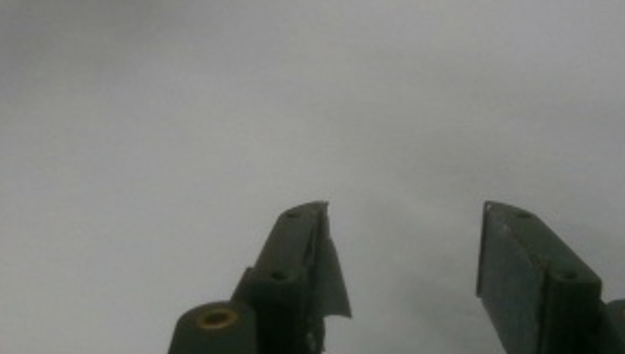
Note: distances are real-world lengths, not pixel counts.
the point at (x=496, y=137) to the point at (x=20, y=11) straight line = 8.4 inches.
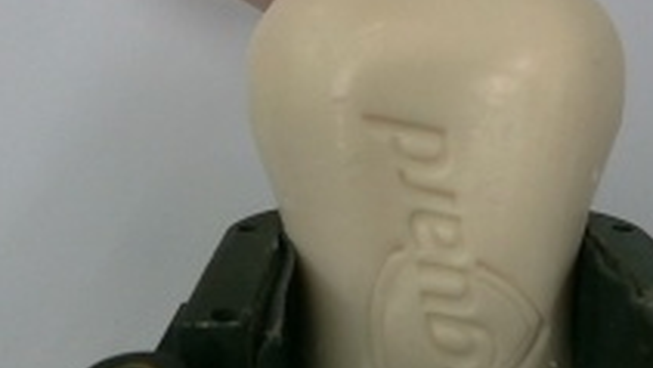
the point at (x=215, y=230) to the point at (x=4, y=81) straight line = 3.4 inches.
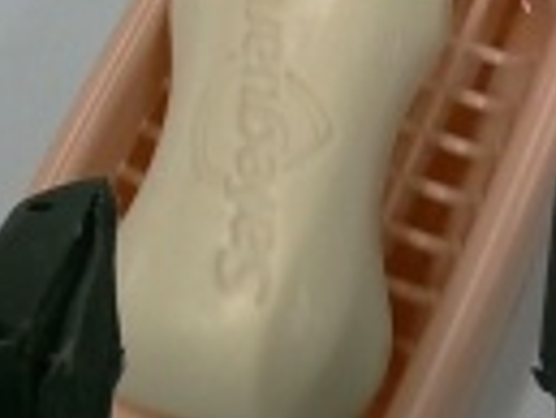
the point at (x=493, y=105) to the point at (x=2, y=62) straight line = 4.7 inches.
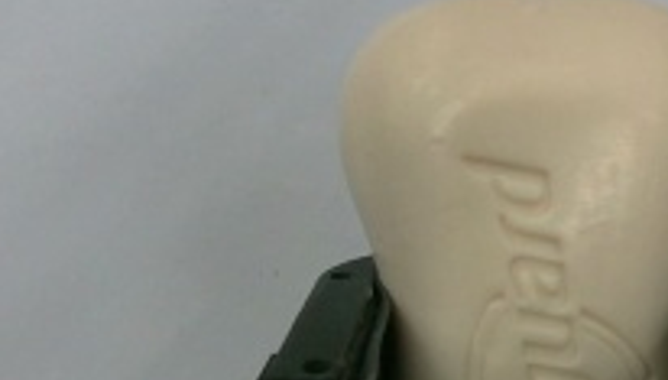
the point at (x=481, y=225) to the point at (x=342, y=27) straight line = 3.8 inches.
